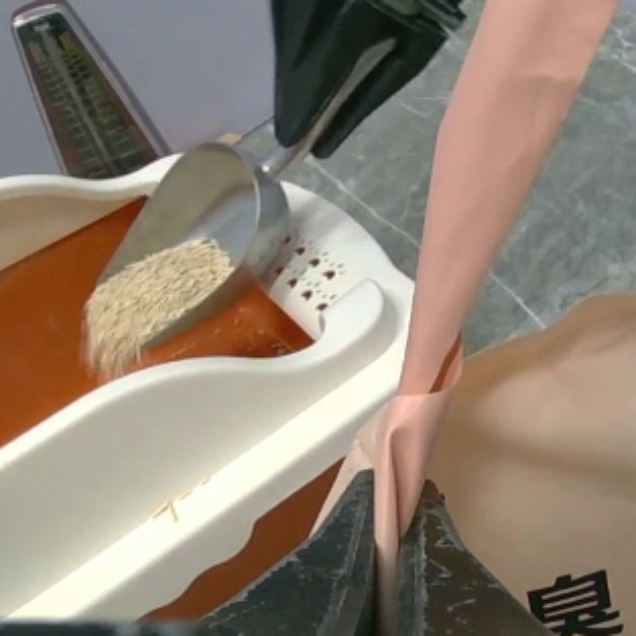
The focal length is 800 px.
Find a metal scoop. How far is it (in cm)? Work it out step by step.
Location: (226, 200)
Endpoints: (196, 148), (288, 207)
Size in the image = sqrt((288 - 196)^2 + (207 - 148)^2) = 109 px
Physical size: about 6.0 cm
Depth = focal length * physical size / size in the image = 800 * 6.0 / 109 = 44.0 cm
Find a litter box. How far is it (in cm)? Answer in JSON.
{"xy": [96, 511], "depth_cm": 31.7}
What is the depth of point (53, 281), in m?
0.51
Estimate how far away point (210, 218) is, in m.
0.43
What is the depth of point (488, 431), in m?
0.15
